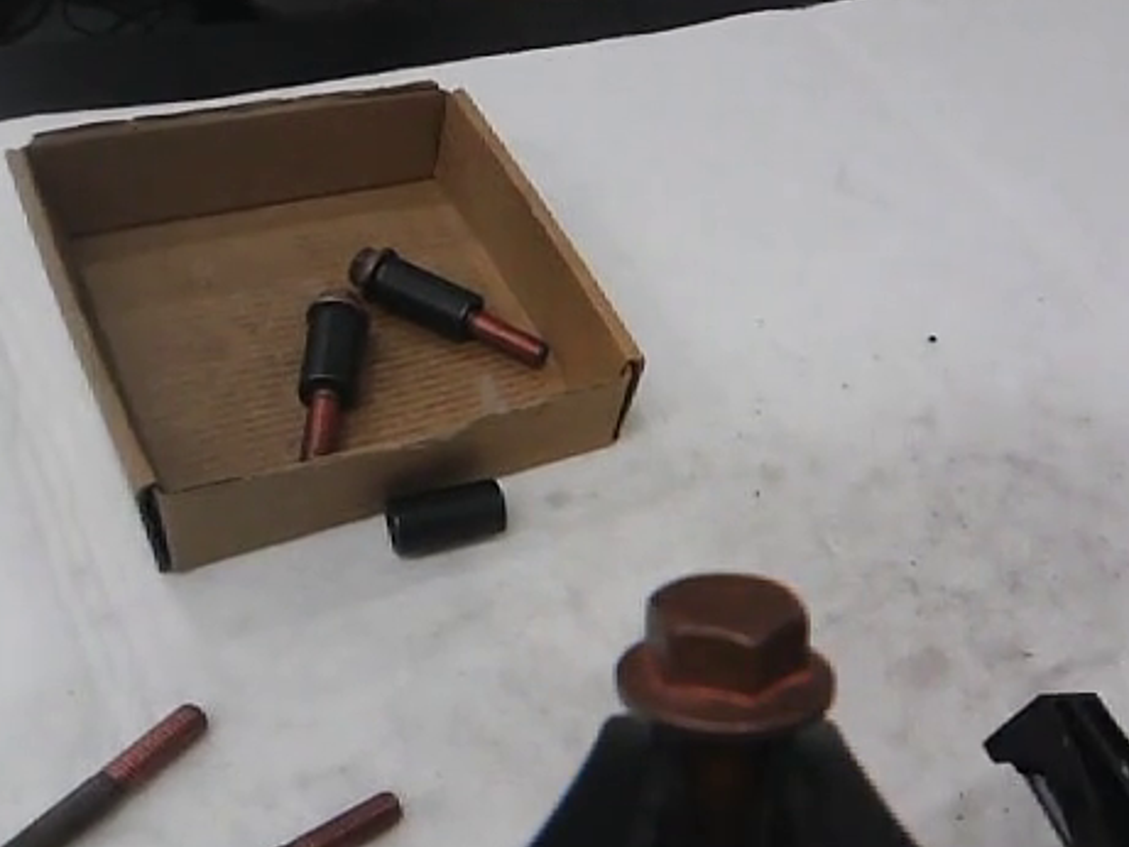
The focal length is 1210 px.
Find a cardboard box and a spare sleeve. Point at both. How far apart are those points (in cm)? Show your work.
Cardboard box: at (292, 498), depth ≈ 34.7 cm
Spare sleeve: at (449, 520), depth ≈ 36.6 cm
Gap across the image ≈ 4.1 cm
Depth gap = 36.6 − 34.7 = 1.9 cm
Total distance = √(gap across the image² + depth gap²) = √(4.1² + 1.9²) = 4.5 cm
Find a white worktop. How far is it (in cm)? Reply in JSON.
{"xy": [1024, 312], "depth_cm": 50.7}
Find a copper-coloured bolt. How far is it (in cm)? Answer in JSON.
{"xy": [728, 659], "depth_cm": 10.7}
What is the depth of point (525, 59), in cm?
54.5
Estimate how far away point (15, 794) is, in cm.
30.3
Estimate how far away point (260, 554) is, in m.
0.36
